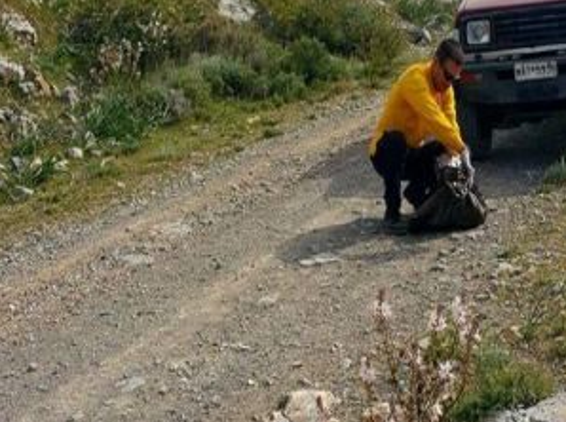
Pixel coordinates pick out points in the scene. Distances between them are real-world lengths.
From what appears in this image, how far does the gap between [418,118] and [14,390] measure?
3487 millimetres

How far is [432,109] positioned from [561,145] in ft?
8.72

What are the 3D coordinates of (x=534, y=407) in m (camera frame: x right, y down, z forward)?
(1.12, 0.87, 4.90)

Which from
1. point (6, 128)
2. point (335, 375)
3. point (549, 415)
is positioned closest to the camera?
point (549, 415)

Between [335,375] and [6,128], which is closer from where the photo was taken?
[335,375]

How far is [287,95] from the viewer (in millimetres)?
13686

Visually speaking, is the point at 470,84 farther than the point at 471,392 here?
Yes

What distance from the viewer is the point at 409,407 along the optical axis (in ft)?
10.9

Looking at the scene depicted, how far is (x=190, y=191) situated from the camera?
9787 millimetres

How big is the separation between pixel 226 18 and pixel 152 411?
10.3m

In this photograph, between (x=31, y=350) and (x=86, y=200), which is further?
(x=86, y=200)

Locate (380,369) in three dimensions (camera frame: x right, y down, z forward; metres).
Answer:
(0.49, 0.80, 5.58)

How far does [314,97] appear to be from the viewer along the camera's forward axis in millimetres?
13751

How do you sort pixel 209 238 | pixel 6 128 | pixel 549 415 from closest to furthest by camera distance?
pixel 549 415 → pixel 209 238 → pixel 6 128

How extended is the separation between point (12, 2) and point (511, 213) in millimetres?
7498

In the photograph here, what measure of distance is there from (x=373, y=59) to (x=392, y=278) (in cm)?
886

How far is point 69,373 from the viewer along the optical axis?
6.14 meters

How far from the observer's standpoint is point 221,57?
13.8 meters

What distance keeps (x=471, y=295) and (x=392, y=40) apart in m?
9.90

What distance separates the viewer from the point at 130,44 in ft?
44.1

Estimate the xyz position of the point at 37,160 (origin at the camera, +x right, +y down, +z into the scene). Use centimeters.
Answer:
(-240, -50, 1083)

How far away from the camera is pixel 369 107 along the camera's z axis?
12.9 metres

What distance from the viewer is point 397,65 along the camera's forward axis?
15451 millimetres
